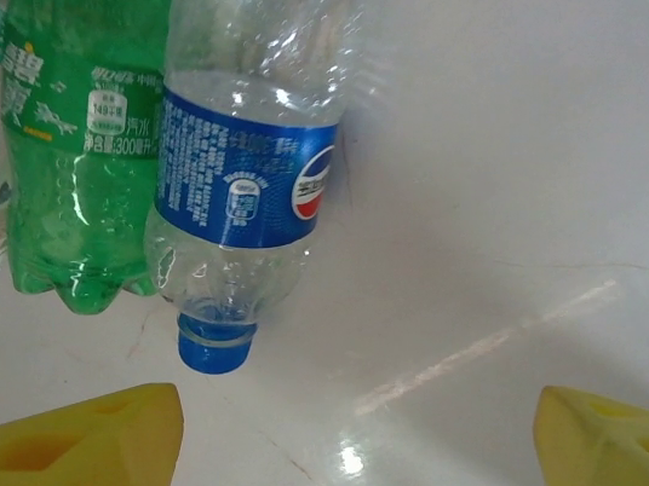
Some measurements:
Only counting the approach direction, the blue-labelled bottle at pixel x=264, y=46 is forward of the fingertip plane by 6.6 cm.
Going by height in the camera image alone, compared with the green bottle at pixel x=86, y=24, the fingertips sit lower.
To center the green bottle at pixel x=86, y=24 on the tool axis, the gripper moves 8.2 cm to the left and 6.6 cm up.
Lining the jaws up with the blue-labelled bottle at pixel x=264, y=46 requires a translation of 2.5 cm to the left and 6.2 cm up.
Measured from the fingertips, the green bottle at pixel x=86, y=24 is 13.5 cm away.
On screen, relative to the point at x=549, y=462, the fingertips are higher.
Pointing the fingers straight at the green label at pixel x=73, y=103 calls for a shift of 8.8 cm to the left and 4.5 cm up.
